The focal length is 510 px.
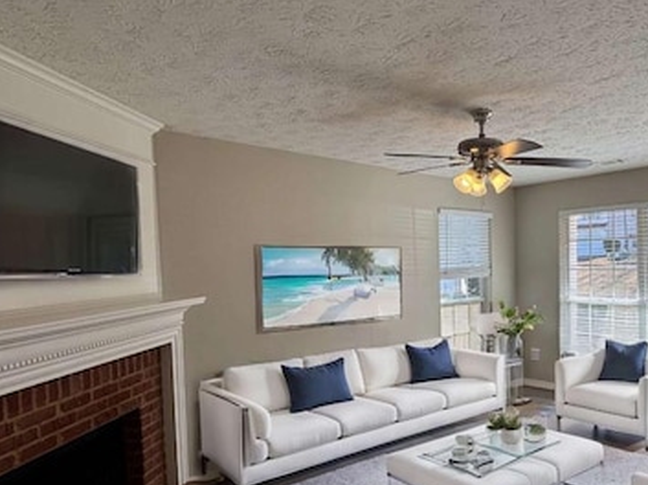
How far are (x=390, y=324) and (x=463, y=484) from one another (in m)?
2.58

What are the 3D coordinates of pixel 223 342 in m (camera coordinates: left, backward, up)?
(0.75, -4.19, -0.80)

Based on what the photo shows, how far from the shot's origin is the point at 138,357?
3475 millimetres

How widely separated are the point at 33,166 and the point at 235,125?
4.64ft

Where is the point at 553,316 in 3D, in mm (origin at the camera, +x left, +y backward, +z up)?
(-2785, -5743, -906)

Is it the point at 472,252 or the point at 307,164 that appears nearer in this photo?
the point at 307,164

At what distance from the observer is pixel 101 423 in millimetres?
3062

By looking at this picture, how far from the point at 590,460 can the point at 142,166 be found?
3.48m

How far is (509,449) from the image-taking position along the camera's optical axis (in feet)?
9.85

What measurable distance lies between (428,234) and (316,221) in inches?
56.9

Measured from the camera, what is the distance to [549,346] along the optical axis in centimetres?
579

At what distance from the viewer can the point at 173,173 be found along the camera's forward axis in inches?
156

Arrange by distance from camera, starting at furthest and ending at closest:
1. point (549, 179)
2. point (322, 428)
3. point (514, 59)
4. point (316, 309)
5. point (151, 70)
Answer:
1. point (549, 179)
2. point (316, 309)
3. point (322, 428)
4. point (151, 70)
5. point (514, 59)

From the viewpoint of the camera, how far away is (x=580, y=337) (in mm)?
5500

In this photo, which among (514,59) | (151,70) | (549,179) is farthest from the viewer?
(549,179)

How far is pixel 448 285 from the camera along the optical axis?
5.71 meters

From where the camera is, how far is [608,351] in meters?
4.37

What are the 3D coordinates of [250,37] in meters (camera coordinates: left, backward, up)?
(0.28, -2.29, 0.84)

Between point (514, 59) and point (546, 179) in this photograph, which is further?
point (546, 179)

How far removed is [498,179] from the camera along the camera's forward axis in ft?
9.45

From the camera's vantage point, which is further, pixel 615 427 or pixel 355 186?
pixel 355 186

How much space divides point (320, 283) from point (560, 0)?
10.8ft

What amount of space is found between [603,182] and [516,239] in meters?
1.33
